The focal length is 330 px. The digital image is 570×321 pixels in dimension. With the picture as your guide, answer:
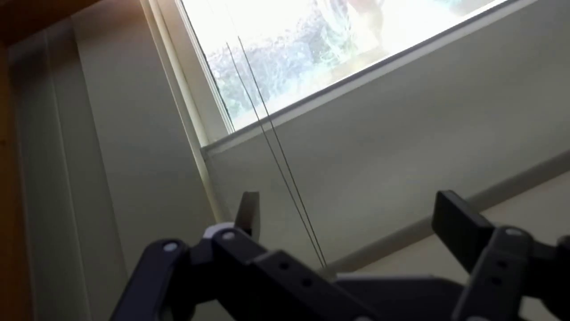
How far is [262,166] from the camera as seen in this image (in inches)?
18.29

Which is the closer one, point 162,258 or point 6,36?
point 162,258

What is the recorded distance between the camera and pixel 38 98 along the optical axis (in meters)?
0.60

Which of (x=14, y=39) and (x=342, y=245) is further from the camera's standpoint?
(x=14, y=39)

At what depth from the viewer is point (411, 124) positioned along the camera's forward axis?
436 millimetres

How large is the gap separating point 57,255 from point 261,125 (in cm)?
36.3

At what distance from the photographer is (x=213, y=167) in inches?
18.98

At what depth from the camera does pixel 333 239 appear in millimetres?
412

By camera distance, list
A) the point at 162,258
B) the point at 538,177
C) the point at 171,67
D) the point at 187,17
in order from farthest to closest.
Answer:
the point at 187,17 → the point at 171,67 → the point at 538,177 → the point at 162,258

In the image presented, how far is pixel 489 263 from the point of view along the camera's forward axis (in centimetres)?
9.2

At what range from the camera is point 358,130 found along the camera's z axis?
44.9cm

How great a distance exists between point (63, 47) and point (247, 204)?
2.218 feet

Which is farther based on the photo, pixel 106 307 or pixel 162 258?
pixel 106 307

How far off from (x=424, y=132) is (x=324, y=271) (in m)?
0.22

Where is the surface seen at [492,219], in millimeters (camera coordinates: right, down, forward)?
(247, 68, 393)

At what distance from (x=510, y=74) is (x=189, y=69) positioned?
507 mm

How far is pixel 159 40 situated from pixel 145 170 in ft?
0.82

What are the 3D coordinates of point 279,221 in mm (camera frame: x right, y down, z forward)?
(-10, 78, 434)

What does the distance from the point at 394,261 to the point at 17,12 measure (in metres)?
0.71

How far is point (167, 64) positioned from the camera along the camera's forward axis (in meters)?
0.56

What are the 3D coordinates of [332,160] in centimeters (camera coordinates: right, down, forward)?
(6.2, -0.3, 44.4)

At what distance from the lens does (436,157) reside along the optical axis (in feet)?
1.37

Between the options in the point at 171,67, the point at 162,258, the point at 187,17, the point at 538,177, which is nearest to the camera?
the point at 162,258
